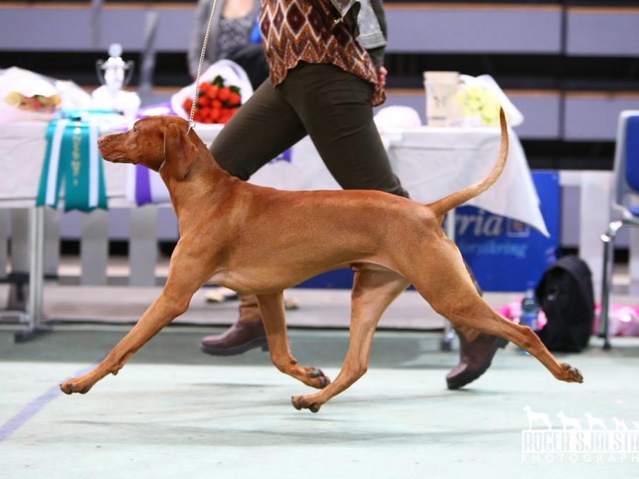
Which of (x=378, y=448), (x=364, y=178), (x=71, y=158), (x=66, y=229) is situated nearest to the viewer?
(x=378, y=448)

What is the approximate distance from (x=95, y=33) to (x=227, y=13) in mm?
5696

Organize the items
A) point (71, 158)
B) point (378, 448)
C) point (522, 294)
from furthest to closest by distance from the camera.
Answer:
point (522, 294) > point (71, 158) > point (378, 448)

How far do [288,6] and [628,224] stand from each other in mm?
3516

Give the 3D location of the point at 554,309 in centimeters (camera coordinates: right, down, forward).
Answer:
(101, 30, 878)

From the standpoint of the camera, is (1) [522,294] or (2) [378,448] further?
(1) [522,294]

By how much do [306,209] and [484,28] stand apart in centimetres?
1140

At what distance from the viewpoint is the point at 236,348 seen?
23.8 feet

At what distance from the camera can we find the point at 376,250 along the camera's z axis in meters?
5.76

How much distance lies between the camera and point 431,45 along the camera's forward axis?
673 inches

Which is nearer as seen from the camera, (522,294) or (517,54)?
(522,294)

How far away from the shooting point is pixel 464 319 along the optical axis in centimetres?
569

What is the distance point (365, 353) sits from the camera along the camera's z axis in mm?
6015

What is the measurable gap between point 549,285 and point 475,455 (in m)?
3.81

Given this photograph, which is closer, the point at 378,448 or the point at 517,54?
the point at 378,448

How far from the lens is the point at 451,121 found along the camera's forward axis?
9053 mm

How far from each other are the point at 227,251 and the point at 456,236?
4.72 metres

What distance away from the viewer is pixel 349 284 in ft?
35.5

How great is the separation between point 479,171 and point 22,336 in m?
2.16

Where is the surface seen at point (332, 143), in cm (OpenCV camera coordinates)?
(4, -30, 641)

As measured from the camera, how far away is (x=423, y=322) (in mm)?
10584

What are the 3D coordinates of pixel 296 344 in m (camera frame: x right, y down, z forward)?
(-0.10, 0.47, 9.20)

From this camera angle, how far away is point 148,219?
11221mm
